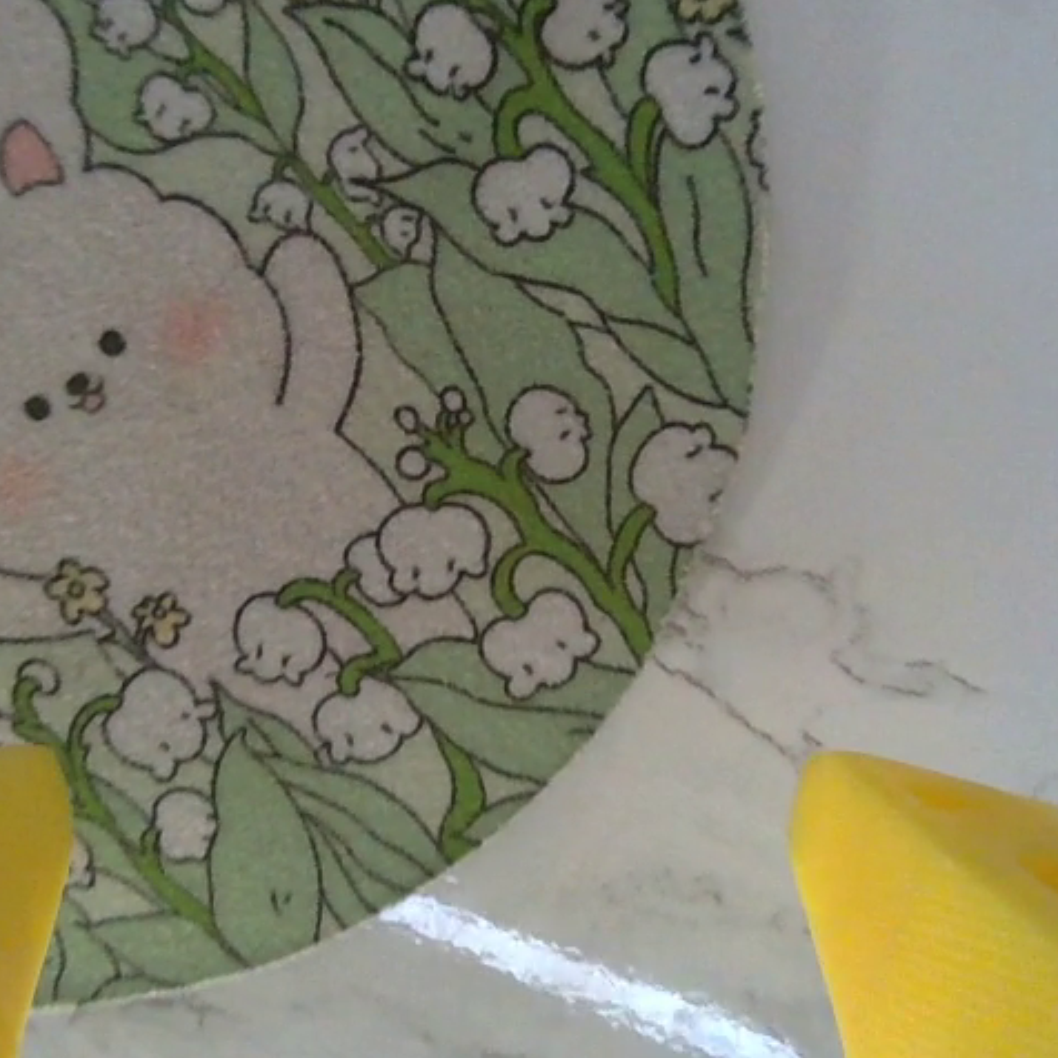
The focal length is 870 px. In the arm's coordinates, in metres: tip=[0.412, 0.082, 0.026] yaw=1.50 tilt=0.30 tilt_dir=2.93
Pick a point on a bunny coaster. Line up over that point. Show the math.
Bunny coaster: at (158, 441)
Spot straight below the gripper: (426, 742)
Gap right in the image ~ -0.031 m
Gap up in the image ~ 0.038 m
Image right, in the arm's axes = (cos(yaw), sin(yaw)) = (cos(1.50), sin(1.50)) = (0.071, 0.997)
Image up, in the arm's axes = (-sin(yaw), cos(yaw)) = (-0.997, 0.071)
Move = gap right * image right + gap up * image up = -0.031 * (0.071, 0.997) + 0.038 * (-0.997, 0.071) = (-0.040, -0.028) m
Target = tip + move = (0.412, 0.082) + (-0.040, -0.028) = (0.372, 0.054) m
Length of the move = sqrt((-0.040)**2 + (-0.028)**2) = 0.049 m
Lined up already (within 0.02 m)? 0.049 >= 0.02, so no
